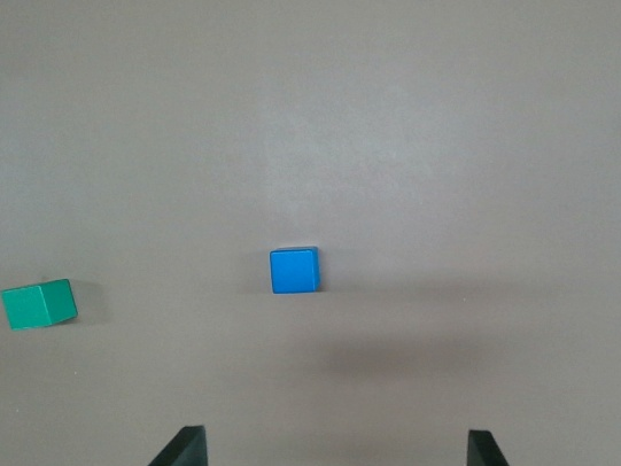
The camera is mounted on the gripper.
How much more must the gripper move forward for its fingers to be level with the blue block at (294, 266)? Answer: 353 mm
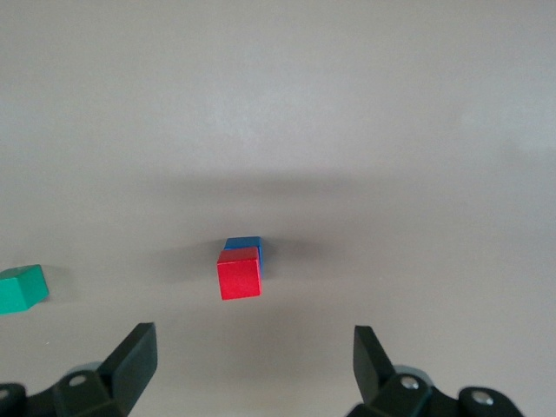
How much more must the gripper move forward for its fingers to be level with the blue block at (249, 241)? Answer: 312 mm
